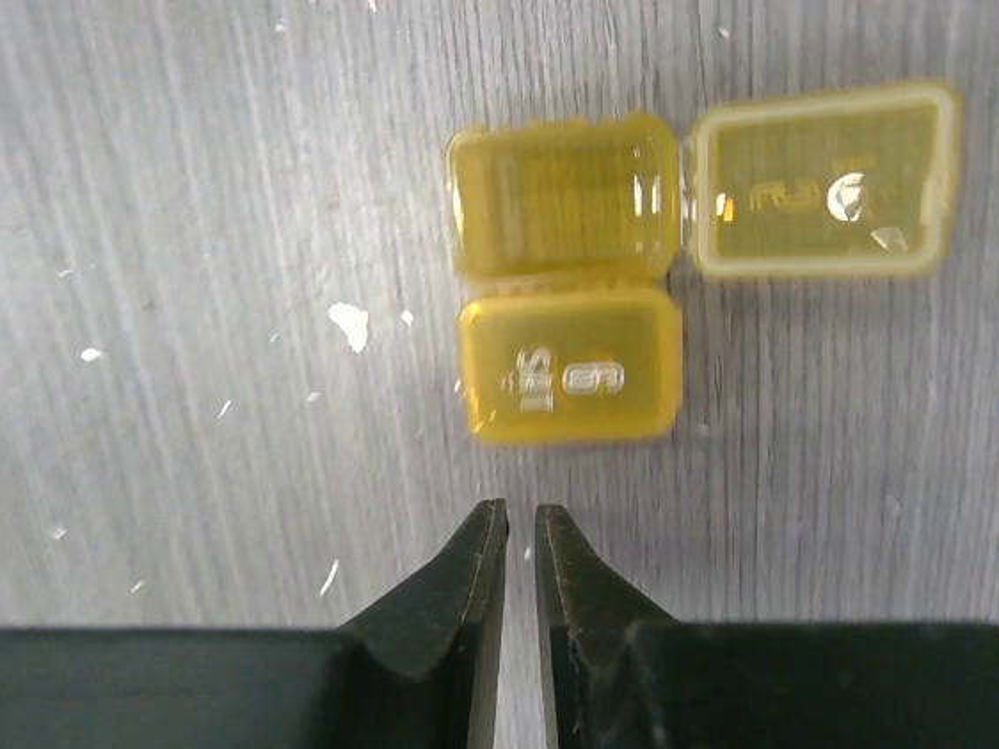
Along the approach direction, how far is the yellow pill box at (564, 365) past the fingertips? About 0.011 meters, forward only.
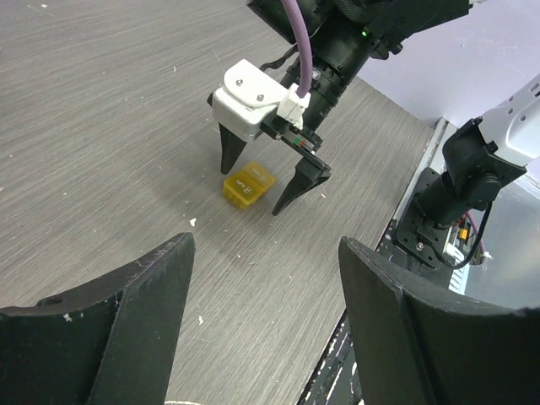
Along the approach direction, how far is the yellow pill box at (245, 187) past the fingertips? About 0.178 meters, forward only.
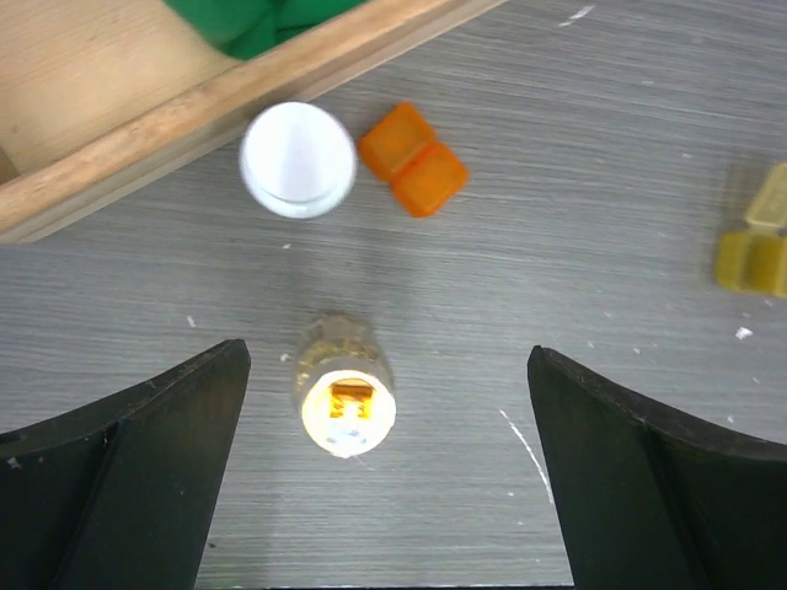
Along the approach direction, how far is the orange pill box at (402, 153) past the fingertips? About 0.141 meters, forward only.
